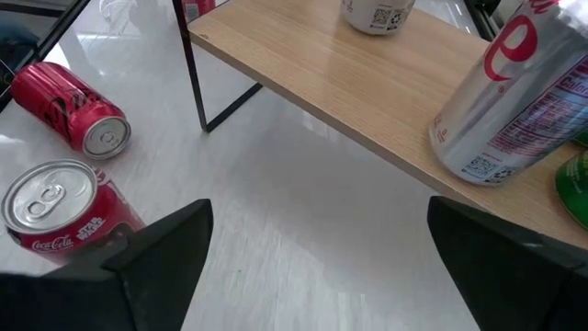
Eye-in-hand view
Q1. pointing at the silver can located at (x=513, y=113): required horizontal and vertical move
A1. 10.3 centimeters to the right / 2.7 centimeters up.

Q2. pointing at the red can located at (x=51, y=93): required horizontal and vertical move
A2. 26.4 centimeters to the left / 1.8 centimeters up.

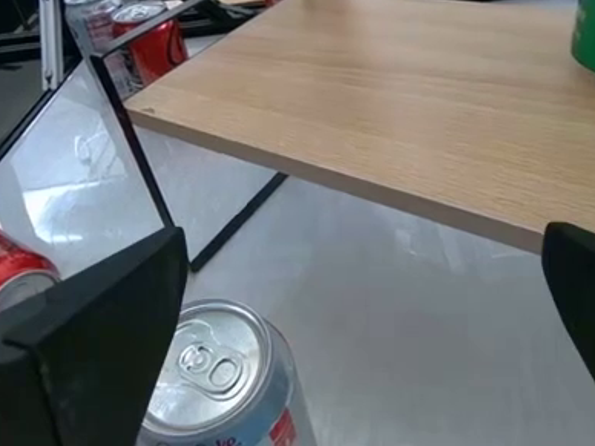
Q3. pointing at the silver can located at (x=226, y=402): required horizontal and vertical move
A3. 4.2 centimeters to the left / 7.5 centimeters down.

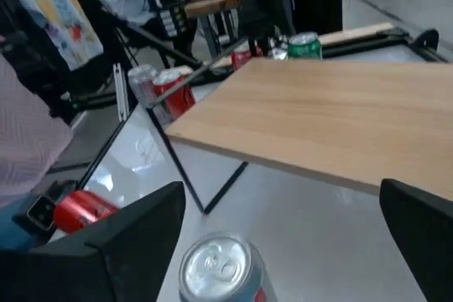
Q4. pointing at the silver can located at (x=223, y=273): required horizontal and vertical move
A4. 3.5 centimeters to the left / 8.8 centimeters down.

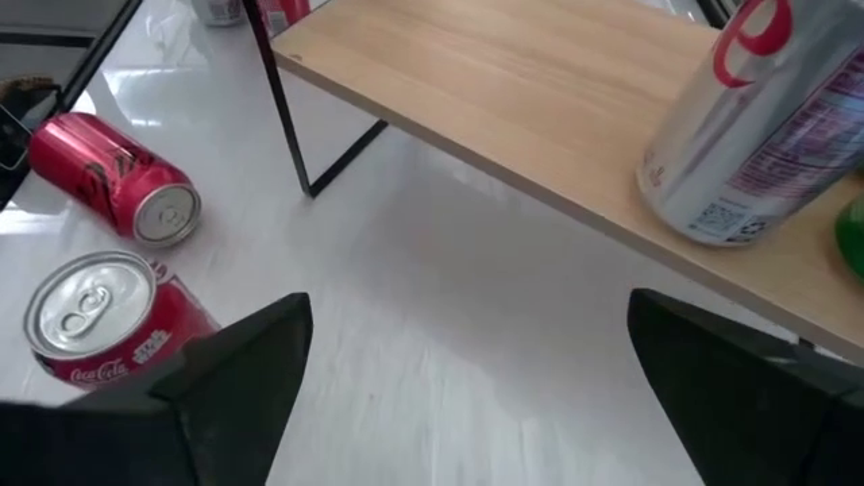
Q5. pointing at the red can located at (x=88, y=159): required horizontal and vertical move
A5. 25.9 centimeters to the left / 0.2 centimeters up.

